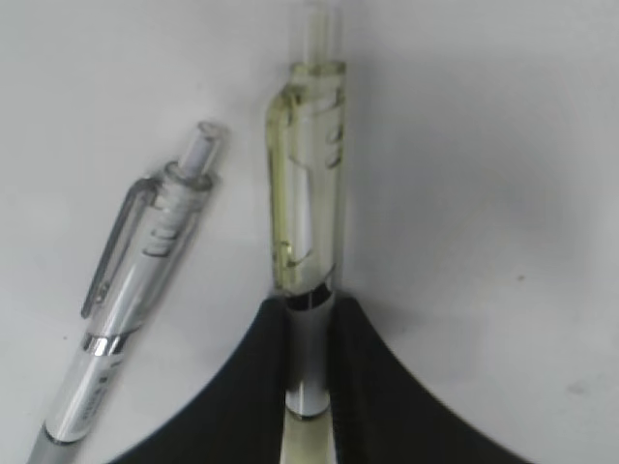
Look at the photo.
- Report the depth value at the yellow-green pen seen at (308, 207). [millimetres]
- The image puts the yellow-green pen seen at (308, 207) at a depth of 98 millimeters.
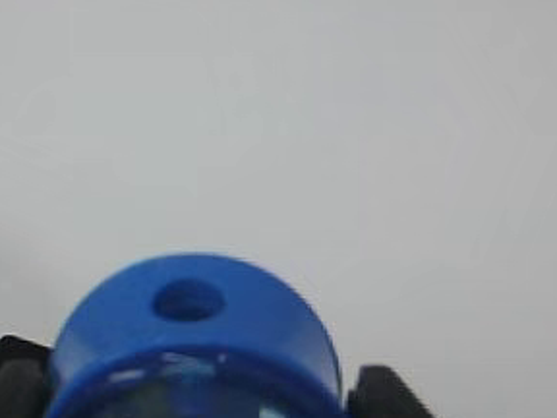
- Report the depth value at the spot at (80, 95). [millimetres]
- The image puts the spot at (80, 95) at a depth of 488 millimeters.
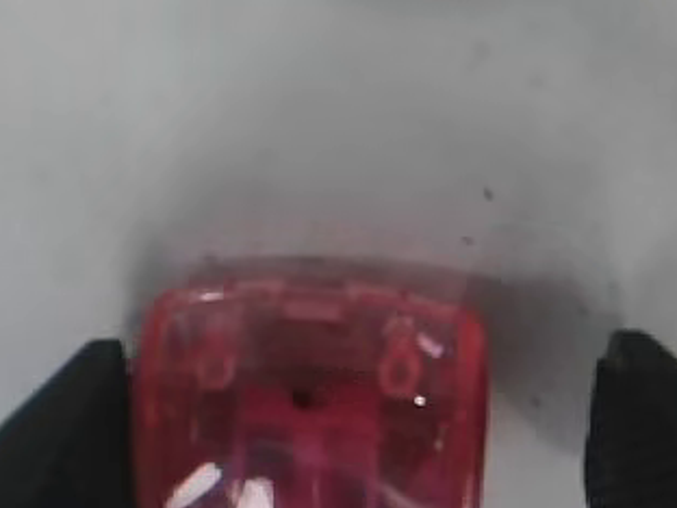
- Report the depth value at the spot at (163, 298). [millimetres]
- The image puts the spot at (163, 298) at a depth of 115 millimeters.
